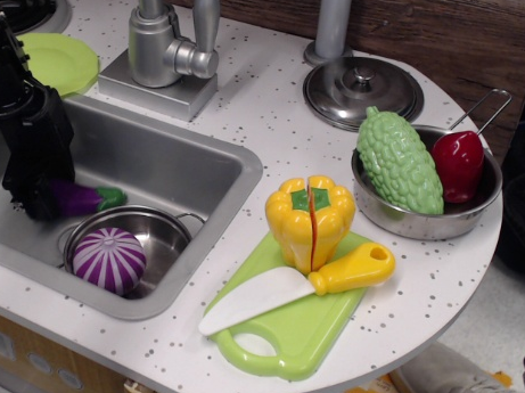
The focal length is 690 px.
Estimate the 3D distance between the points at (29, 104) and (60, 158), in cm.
8.7
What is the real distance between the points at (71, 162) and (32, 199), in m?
0.064
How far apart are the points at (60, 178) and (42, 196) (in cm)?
6.5
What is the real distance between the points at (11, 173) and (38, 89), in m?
0.067
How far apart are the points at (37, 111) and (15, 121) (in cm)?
2.2
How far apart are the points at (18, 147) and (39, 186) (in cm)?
3.5
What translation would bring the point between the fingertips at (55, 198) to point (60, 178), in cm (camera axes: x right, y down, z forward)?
0.3, -1.8, 1.1
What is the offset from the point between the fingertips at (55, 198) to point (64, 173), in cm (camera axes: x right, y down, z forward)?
0.7, -2.2, 0.7
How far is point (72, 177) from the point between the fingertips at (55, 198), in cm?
2.5
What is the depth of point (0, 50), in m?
0.506
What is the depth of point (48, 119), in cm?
51.7
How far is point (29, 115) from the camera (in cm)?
51.7
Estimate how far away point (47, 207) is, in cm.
55.8
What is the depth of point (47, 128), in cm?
52.3
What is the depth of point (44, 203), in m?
0.553
